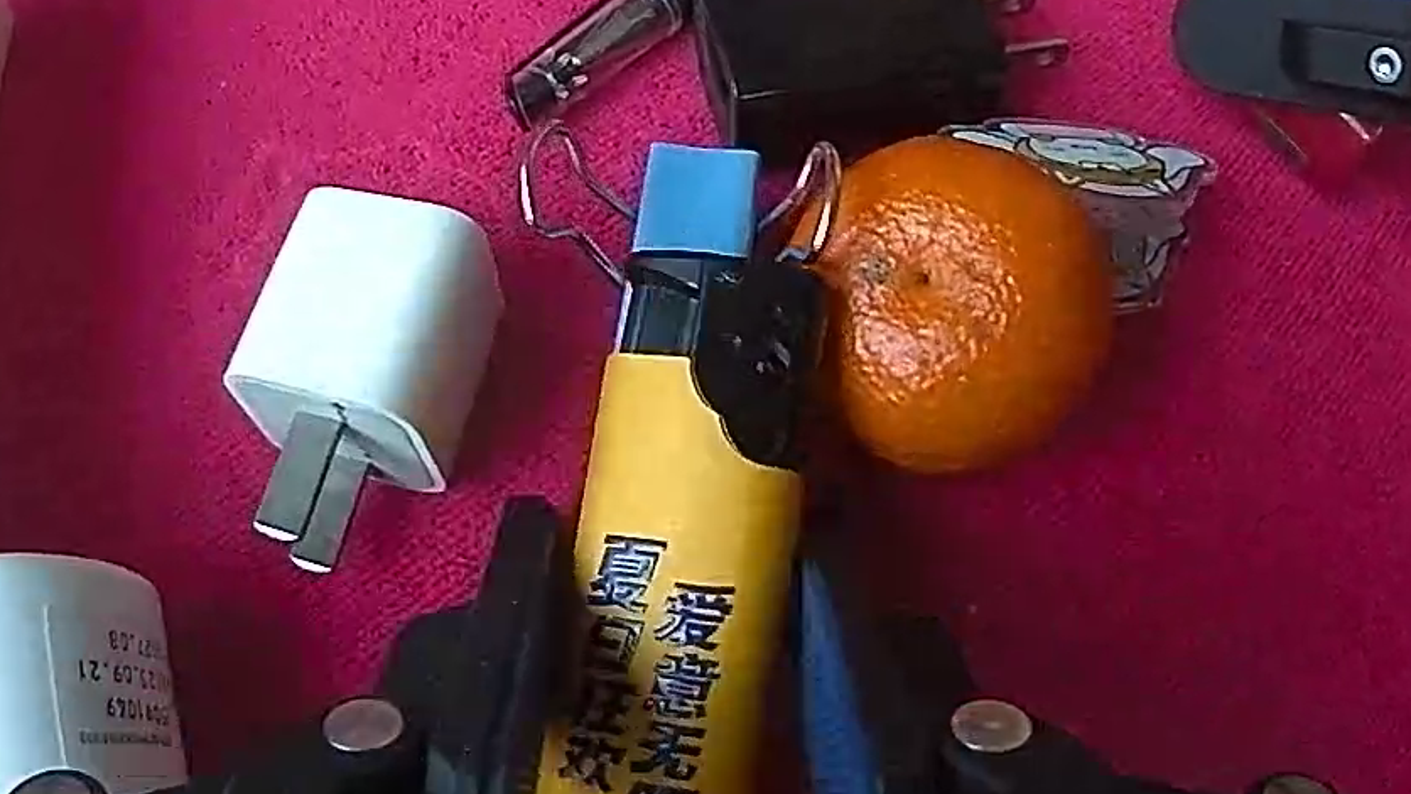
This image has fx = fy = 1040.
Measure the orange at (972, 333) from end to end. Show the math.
Actual size ≈ 4.0 cm
Opposite edges: (948, 138), (989, 465)
Size in pixels = √((989 − 948)² + (465 − 138)²) = 330 px
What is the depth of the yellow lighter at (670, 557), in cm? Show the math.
Actual size ≈ 2.2 cm
Opposite edges: (575, 542), (789, 576)
Size in pixels = √((789 − 575)² + (576 − 542)²) = 217 px
Distance from the camera = focal length × actual size ÷ size in pixels = 1040 × 2.2 ÷ 217 = 10.5 cm
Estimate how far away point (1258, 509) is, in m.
0.128
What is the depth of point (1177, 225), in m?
0.135
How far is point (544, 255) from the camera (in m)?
0.152
